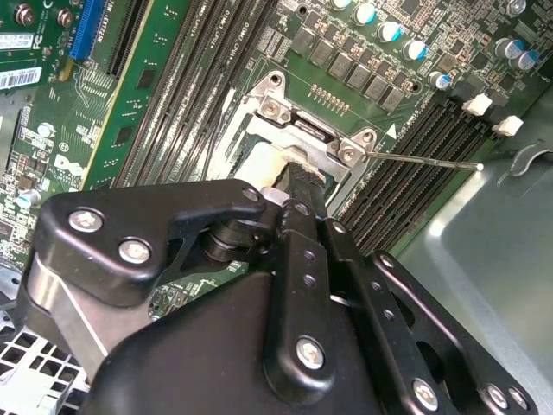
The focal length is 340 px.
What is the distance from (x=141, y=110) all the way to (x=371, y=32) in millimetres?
115

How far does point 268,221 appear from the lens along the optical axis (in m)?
0.115

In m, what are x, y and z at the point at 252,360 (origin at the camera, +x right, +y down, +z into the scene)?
(-0.004, 0.028, 0.063)

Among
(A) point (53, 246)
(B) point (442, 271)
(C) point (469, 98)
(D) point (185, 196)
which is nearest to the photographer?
(A) point (53, 246)

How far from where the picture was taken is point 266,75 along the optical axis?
166 mm

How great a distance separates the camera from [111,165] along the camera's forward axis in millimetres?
170

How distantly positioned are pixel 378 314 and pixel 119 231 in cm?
6.2

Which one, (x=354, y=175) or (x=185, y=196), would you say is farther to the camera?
(x=354, y=175)

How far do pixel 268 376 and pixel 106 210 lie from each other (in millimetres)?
48

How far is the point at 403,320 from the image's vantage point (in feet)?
0.281

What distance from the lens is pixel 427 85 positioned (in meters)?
0.168

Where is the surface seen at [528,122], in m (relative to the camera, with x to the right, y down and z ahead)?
(0.128, -0.042, 0.171)

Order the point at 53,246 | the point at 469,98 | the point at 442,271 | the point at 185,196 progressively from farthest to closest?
the point at 442,271 → the point at 469,98 → the point at 185,196 → the point at 53,246

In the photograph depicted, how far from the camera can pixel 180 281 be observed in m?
0.226

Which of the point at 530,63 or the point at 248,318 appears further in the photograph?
the point at 530,63

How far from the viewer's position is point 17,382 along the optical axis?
0.231 metres

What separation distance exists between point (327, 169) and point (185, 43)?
0.301 feet

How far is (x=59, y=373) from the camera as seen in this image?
24.7cm

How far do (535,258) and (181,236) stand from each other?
0.142m

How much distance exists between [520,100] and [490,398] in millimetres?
153

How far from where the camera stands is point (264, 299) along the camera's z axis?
0.078 metres

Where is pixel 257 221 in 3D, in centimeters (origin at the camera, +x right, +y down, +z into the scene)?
(-0.6, 0.5, 11.0)
